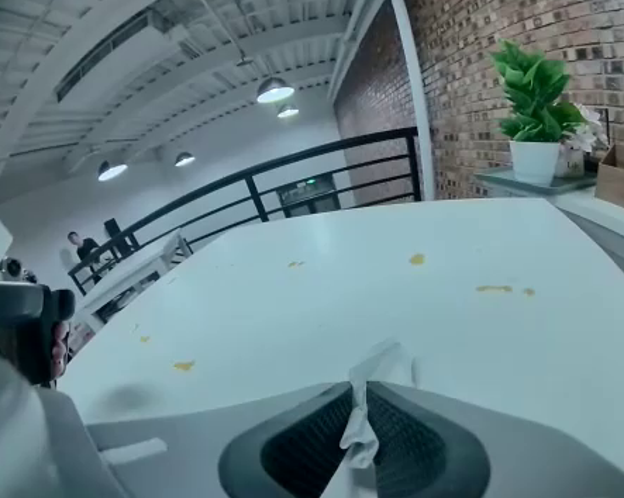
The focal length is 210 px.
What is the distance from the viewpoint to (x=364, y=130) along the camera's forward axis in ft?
11.34

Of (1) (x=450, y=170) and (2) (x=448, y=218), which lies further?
(1) (x=450, y=170)

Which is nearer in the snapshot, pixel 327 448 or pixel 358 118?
pixel 327 448

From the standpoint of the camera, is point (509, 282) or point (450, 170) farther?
point (450, 170)

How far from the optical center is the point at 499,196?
15.74 inches

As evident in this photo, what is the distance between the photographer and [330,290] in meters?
0.21

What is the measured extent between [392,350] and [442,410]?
0.181 ft

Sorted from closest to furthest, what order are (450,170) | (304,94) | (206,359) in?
1. (206,359)
2. (450,170)
3. (304,94)

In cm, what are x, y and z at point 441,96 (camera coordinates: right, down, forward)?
(86.9, -116.5, 120.6)

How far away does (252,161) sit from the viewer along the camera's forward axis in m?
5.99

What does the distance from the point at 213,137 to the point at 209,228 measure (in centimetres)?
254.8

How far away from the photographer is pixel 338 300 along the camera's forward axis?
0.627 ft

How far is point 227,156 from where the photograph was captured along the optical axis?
5.89m

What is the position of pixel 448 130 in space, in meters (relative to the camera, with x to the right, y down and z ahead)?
(0.951, -0.924, 1.268)

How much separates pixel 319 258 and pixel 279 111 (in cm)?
543.4

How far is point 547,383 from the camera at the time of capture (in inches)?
2.15

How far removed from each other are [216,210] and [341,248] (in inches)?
74.55

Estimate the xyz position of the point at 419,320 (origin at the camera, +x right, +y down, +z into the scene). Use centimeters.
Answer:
(7.7, 5.2, 13.5)

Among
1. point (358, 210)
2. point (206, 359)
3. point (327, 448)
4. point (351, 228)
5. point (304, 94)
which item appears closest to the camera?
point (327, 448)

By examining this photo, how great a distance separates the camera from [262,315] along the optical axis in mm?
211

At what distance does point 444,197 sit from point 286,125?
5459 mm

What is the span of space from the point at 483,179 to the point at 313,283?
1.664 feet

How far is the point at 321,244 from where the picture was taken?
327mm
